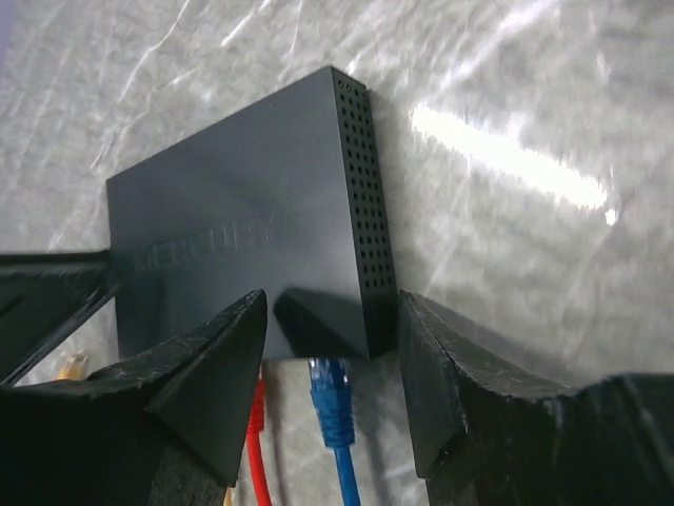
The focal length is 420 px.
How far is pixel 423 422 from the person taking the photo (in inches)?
3.83

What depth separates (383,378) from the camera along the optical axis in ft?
0.516

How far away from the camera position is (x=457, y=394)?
6.9 cm

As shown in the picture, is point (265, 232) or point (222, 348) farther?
point (265, 232)

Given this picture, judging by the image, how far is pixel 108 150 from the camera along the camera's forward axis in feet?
0.908

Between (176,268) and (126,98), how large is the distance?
14.4 centimetres

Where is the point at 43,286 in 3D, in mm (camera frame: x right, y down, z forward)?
(-123, 14, 168)

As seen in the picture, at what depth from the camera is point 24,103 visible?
363mm

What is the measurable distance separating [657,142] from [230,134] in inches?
5.68

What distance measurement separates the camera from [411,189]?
150mm

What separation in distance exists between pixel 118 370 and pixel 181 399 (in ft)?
0.051

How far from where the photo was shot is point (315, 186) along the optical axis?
0.143m

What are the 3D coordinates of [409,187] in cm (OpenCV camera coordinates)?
(2.3, -2.3, 15.1)

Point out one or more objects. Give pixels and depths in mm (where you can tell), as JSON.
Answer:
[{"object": "blue plug", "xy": [332, 385], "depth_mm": 149}, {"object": "red cable", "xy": [255, 423]}]

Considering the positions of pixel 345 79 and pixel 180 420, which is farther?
pixel 345 79

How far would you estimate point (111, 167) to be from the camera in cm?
27.5

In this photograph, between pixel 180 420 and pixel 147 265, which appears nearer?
pixel 180 420

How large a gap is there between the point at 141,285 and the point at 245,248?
78 mm
